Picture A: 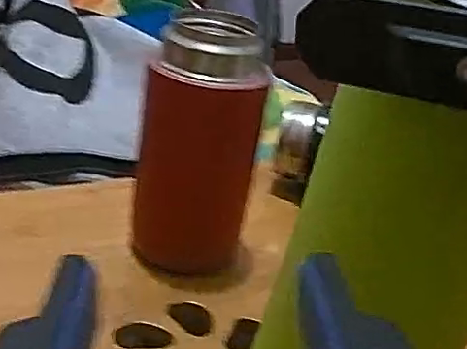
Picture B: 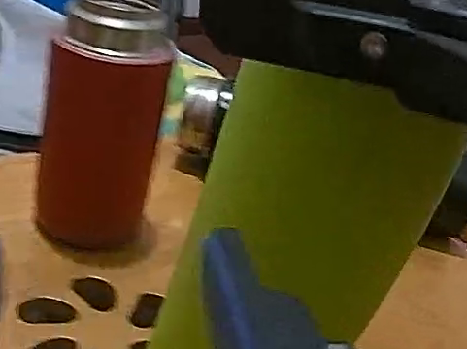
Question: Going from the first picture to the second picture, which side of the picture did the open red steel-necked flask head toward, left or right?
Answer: left

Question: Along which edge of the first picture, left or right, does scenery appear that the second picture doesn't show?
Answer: left

